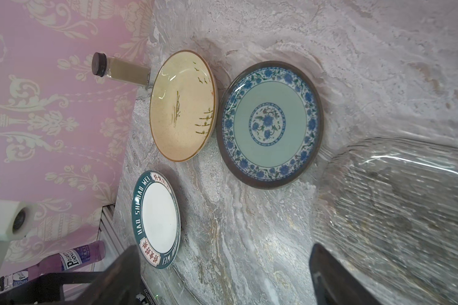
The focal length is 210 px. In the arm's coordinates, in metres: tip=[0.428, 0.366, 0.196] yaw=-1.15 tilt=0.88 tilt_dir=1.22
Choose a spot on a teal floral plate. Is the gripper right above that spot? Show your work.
Teal floral plate: at (269, 118)
Spot straight below the gripper: (327, 199)
Error right in the picture ≈ -0.063 m
Error up in the picture ≈ 0.091 m
Picture right, in the arm's axes = (cos(yaw), sin(yaw)) = (cos(-1.15), sin(-1.15)) = (0.408, -0.913)
Picture up, in the arm's axes = (-sin(yaw), cos(yaw)) = (0.913, 0.408)
Move = error right × picture right + error up × picture up = -0.063 × (0.408, -0.913) + 0.091 × (0.913, 0.408) = (0.057, 0.095) m
New position = tip + move = (0.428, 0.366) + (0.057, 0.095) = (0.485, 0.461) m
Length of the move = √(0.057² + 0.095²) = 0.111 m
Lined up (within 0.02 m)? 0.111 ≥ 0.02, so no
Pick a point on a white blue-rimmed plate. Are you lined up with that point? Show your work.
White blue-rimmed plate: at (154, 207)
Spot straight below the gripper: (327, 199)
Error right in the picture ≈ -0.349 m
Error up in the picture ≈ -0.054 m
Picture right, in the arm's axes = (cos(yaw), sin(yaw)) = (cos(-1.15), sin(-1.15)) = (0.408, -0.913)
Picture up, in the arm's axes = (-sin(yaw), cos(yaw)) = (0.913, 0.408)
Move = error right × picture right + error up × picture up = -0.349 × (0.408, -0.913) + (-0.054) × (0.913, 0.408) = (-0.192, 0.297) m
New position = tip + move = (0.428, 0.366) + (-0.192, 0.297) = (0.236, 0.663) m
Length of the move = √((-0.192)² + 0.297²) = 0.354 m
Lined up (within 0.02 m)? 0.354 ≥ 0.02, so no
